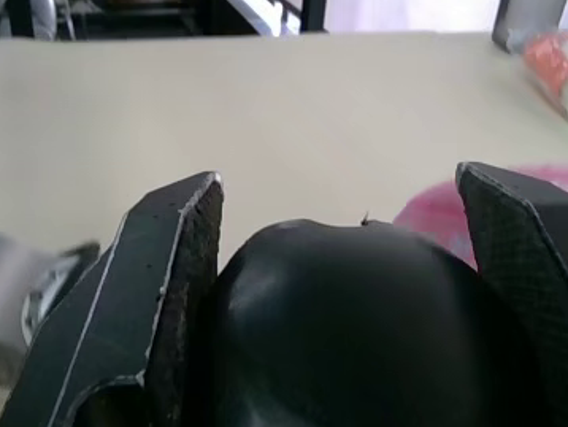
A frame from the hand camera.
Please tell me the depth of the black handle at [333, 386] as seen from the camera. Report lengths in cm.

6.4cm

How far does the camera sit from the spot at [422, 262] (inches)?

3.0in

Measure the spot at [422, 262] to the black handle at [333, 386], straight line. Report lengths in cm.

2.1cm

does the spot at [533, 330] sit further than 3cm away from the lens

Yep

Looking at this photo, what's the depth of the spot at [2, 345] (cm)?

26.5cm

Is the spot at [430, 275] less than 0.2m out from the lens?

Yep

